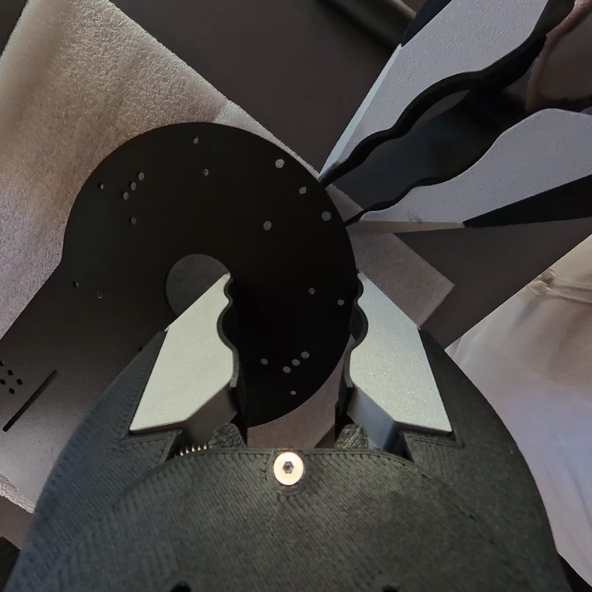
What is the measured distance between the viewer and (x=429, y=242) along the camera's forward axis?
15.2 cm

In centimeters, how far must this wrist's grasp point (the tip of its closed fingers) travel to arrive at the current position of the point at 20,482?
24.3

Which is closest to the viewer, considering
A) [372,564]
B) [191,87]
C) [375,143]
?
[372,564]

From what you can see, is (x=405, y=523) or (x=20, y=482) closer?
(x=405, y=523)

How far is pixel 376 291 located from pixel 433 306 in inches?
2.73

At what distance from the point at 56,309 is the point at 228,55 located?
0.567 feet

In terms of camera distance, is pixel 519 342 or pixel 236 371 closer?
pixel 236 371

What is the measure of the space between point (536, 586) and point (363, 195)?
152 mm

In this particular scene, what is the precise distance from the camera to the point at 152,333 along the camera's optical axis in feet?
0.46

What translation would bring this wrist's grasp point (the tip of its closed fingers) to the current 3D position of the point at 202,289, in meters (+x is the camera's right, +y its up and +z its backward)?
(-0.049, -0.011, 0.021)

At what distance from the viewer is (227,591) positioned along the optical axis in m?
0.04

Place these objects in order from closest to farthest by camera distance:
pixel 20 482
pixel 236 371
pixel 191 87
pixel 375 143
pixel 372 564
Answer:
pixel 372 564 < pixel 236 371 < pixel 375 143 < pixel 191 87 < pixel 20 482

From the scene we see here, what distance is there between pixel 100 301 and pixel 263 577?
0.493 ft

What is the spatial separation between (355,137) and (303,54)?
69 mm

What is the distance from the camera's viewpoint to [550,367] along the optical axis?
0.17 metres

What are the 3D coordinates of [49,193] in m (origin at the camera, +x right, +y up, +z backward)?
(-0.146, 0.061, -0.147)

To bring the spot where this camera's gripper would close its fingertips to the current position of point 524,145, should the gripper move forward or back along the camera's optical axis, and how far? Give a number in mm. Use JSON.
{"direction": "back", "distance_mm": 70}

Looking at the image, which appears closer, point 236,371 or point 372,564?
point 372,564

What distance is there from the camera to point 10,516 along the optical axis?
0.19 m

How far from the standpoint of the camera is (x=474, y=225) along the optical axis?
10.0cm

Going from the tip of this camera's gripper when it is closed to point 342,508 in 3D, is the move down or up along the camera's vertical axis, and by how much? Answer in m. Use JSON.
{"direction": "down", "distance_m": 0.053}

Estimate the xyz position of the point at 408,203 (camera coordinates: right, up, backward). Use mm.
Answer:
(51, 42, -112)

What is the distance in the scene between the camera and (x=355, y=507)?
45 mm

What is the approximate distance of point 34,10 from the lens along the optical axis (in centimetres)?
13.3

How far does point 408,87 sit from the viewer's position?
9.6 cm

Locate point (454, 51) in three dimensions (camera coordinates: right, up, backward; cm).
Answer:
(5.4, 8.3, -8.4)

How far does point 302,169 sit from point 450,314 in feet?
0.42
